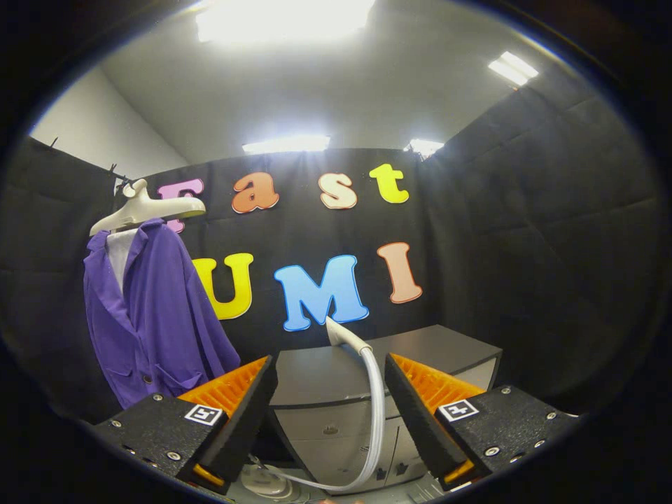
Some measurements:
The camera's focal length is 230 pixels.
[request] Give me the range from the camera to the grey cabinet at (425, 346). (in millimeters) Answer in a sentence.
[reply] The grey cabinet at (425, 346) sits 493 millimetres from the camera.
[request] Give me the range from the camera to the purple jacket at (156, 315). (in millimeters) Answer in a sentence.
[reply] The purple jacket at (156, 315) sits 329 millimetres from the camera.
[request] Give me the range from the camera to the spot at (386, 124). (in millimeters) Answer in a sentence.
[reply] The spot at (386, 124) sits 2759 millimetres from the camera.
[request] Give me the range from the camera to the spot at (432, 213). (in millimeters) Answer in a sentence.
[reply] The spot at (432, 213) sits 1080 millimetres from the camera.
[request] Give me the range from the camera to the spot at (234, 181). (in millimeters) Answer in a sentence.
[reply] The spot at (234, 181) sits 991 millimetres from the camera.
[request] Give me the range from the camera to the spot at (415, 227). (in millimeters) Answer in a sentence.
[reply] The spot at (415, 227) sits 1064 millimetres from the camera.
